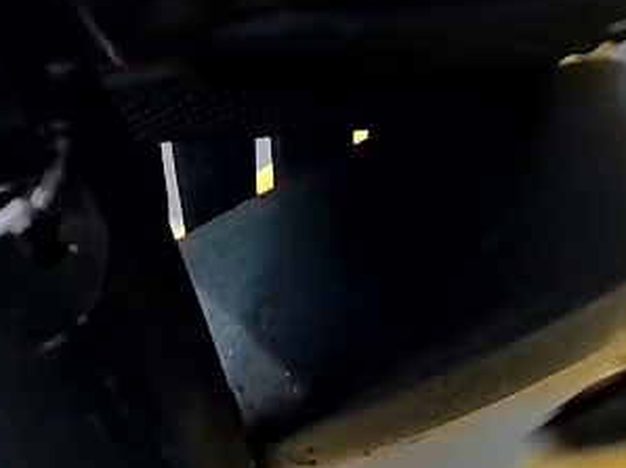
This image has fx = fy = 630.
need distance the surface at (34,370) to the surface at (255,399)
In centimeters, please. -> 3.9 cm
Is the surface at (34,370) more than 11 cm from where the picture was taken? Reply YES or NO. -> NO
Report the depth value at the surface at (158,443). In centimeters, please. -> 6.8 cm
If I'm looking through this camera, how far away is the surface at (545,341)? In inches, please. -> 3.6 in
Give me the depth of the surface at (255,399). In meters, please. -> 0.093 m
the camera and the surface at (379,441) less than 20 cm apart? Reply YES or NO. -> YES
